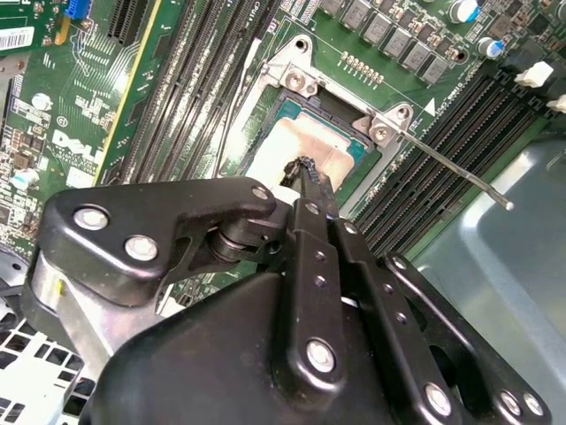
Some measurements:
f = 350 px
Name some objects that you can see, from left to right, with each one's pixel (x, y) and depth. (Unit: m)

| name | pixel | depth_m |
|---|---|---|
| cylindrical capacitor | [22, 180] | 0.182 |
| cylindrical capacitor | [42, 101] | 0.163 |
| green circuit board | [76, 111] | 0.167 |
| green motherboard | [116, 42] | 0.151 |
| black memory slot | [154, 112] | 0.163 |
| black memory slot | [202, 48] | 0.149 |
| cylindrical capacitor | [489, 48] | 0.141 |
| white connector | [536, 76] | 0.138 |
| white connector | [559, 104] | 0.145 |

